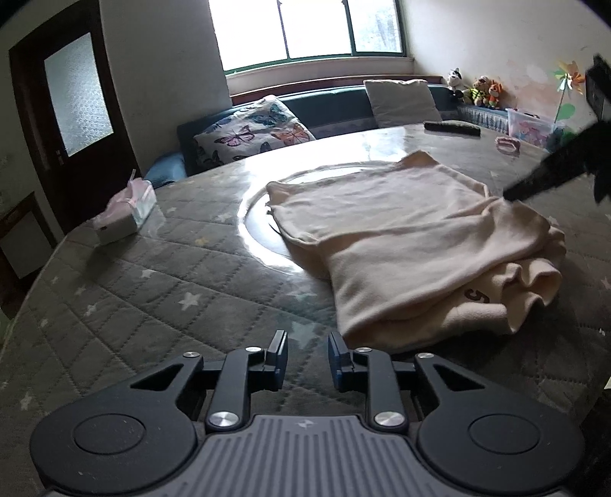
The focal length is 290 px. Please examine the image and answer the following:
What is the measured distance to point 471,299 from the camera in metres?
0.182

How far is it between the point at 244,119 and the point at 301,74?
46.34 inches

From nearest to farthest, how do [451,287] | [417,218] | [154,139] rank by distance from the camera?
[451,287]
[417,218]
[154,139]

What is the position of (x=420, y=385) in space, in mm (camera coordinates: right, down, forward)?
(36, 36, 79)

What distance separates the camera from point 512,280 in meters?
0.185

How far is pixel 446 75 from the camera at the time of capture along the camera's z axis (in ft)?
6.772

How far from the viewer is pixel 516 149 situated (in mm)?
494

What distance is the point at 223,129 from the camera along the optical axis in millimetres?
1472

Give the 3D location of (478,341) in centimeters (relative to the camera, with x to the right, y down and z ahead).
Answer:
(12.2, 5.1, 17.1)

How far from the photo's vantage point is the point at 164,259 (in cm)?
32.2

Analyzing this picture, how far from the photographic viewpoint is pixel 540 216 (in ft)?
0.688

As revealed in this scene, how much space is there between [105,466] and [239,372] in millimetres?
53

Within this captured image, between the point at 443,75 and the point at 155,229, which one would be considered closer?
the point at 155,229

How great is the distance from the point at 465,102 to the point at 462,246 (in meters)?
2.541

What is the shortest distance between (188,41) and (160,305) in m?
2.023

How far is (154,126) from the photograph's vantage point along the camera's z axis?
158.3 cm

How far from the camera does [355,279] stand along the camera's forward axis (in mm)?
206

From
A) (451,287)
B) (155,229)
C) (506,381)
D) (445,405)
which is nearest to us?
(445,405)

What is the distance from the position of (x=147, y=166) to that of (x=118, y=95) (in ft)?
1.974

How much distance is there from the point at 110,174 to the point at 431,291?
7.694 feet

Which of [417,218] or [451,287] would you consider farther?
[417,218]

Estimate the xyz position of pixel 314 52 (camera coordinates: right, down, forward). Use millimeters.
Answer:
(70, -2142, 2215)

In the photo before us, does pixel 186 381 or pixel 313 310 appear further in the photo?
pixel 313 310
